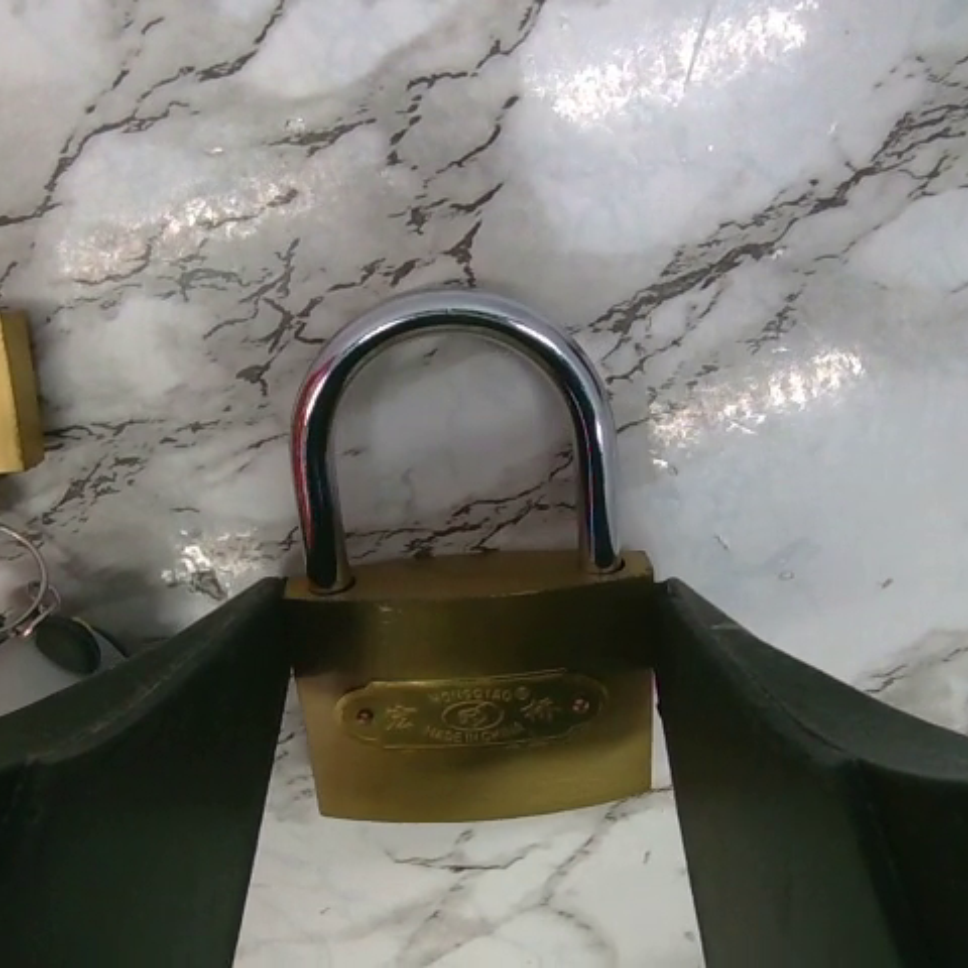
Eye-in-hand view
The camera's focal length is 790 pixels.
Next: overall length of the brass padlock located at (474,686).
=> 3.8 inches
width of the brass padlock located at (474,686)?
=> 2.2 inches
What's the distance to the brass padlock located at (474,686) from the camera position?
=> 5.5 inches
